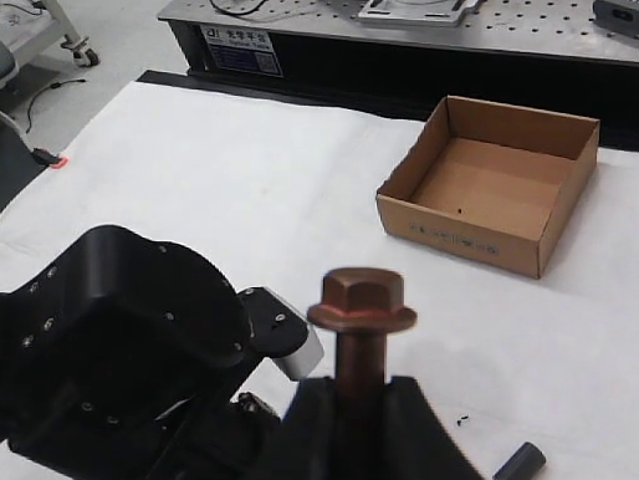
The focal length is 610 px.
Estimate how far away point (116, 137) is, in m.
0.781
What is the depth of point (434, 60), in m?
0.675
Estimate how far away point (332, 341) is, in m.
0.513
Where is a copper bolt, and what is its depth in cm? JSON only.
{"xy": [363, 309], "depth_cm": 10.5}
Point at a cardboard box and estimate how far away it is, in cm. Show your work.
Position in the image: (487, 188)
Opposite edges: (408, 153), (575, 202)
Size in the image = sqrt((575 - 408)^2 + (202 - 153)^2) = 174 px
Real size: about 15.4 cm
Depth = focal length * real size / size in the image = 610 * 15.4 / 174 = 54.0 cm
